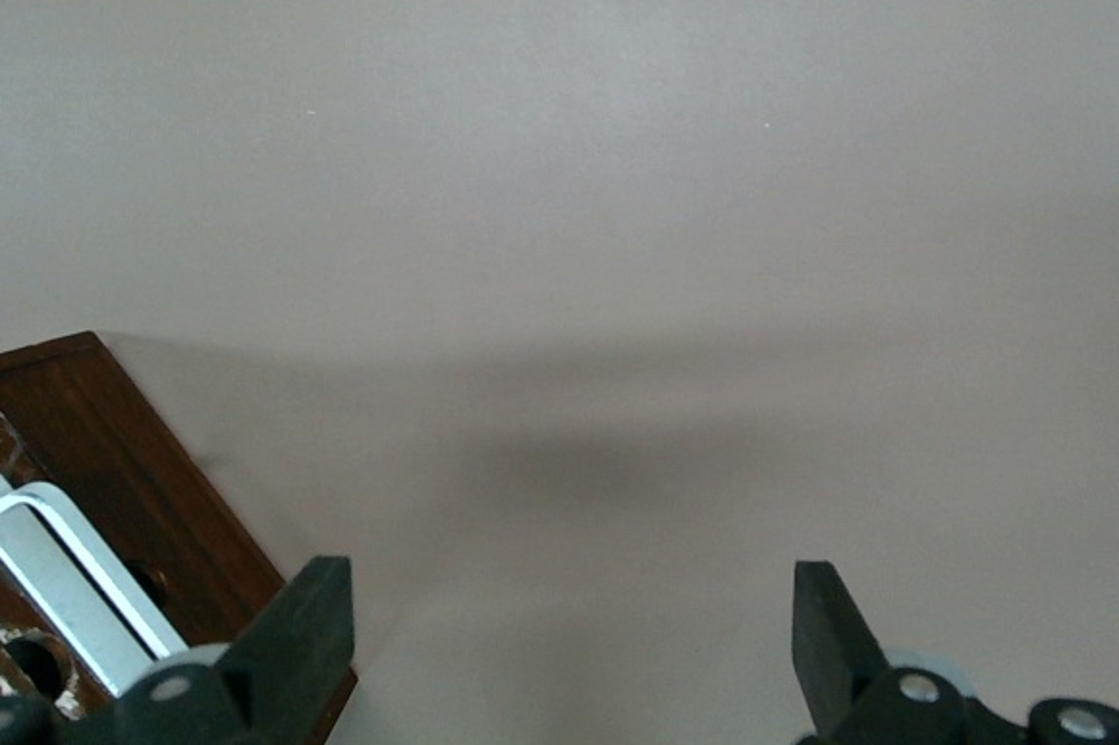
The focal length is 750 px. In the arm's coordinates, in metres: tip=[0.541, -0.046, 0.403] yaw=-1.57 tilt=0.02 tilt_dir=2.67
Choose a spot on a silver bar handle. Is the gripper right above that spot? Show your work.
Silver bar handle: at (66, 564)
Where the gripper would land: (607, 264)
Gap right in the picture ≈ -0.312 m
Gap up in the picture ≈ -0.148 m
Picture right, in the arm's axes = (cos(yaw), sin(yaw)) = (cos(-1.57), sin(-1.57)) = (0.001, -1.000)
Picture up, in the arm's axes = (-sin(yaw), cos(yaw)) = (1.000, 0.001)
Move = gap right * picture right + gap up * picture up = -0.312 * (0.001, -1.000) + (-0.148) * (1.000, 0.001) = (-0.148, 0.312) m
New position = tip + move = (0.541, -0.046) + (-0.148, 0.312) = (0.393, 0.266) m
Distance to move = sqrt((-0.148)^2 + 0.312^2) = 0.345 m
Lined up (within 0.02 m)? 0.345 >= 0.02, so no
